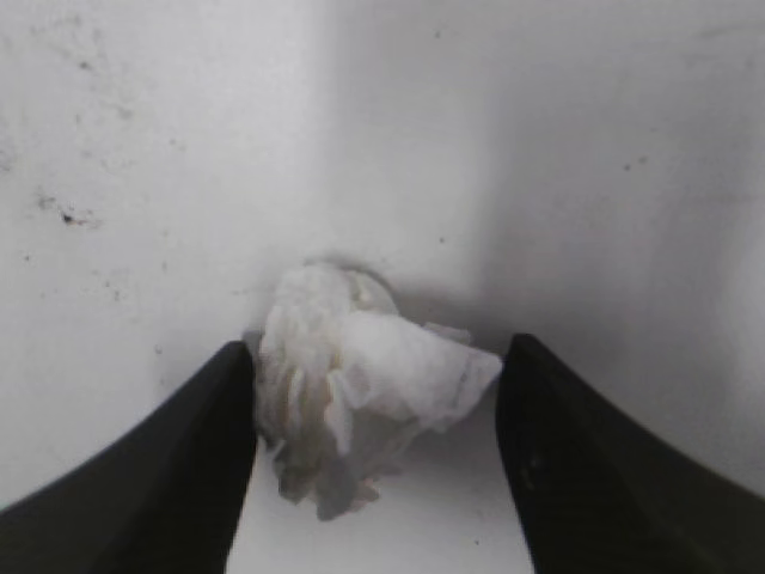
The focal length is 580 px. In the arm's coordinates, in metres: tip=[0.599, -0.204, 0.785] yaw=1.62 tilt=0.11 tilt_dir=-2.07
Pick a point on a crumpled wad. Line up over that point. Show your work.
Crumpled wad: pixel (353, 383)
Spot straight below the gripper: (379, 388)
Error right in the picture ≈ -0.004 m
Error up in the picture ≈ 0.009 m
Picture right, in the arm's axes = (cos(yaw), sin(yaw)) = (cos(1.62), sin(1.62)) = (-0.049, 0.999)
Picture up, in the arm's axes = (-sin(yaw), cos(yaw)) = (-0.999, -0.049)
Move = error right × picture right + error up × picture up = -0.004 × (-0.049, 0.999) + 0.009 × (-0.999, -0.049) = (-0.009, -0.004) m
New position = tip + move = (0.599, -0.204) + (-0.009, -0.004) = (0.590, -0.208) m
Distance to move = √((-0.009)² + (-0.004)²) = 0.010 m
Lined up already (within 0.02 m)? 0.010 < 0.02, so yes
